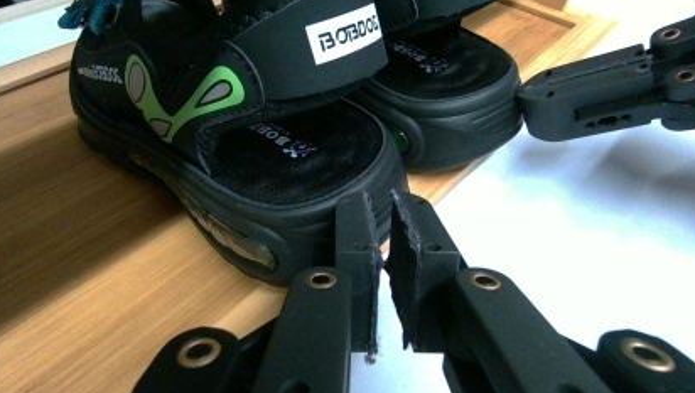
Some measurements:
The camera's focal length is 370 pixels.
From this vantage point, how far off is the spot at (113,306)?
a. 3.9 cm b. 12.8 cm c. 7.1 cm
b
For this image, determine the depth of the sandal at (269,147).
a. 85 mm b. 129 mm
b
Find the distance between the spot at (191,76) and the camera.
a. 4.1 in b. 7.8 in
a
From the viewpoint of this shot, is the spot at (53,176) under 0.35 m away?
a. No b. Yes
b
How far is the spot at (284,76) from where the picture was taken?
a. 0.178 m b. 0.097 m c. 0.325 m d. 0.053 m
b
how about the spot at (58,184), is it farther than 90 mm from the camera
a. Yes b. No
a
